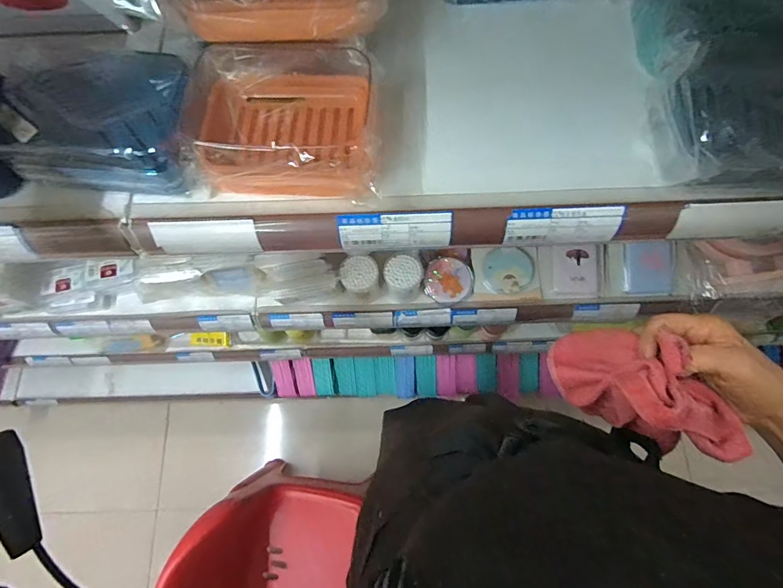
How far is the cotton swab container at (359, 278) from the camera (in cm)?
58.0
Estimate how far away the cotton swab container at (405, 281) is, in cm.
58.2
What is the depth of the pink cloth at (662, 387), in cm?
35.7
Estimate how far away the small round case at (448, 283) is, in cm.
61.4
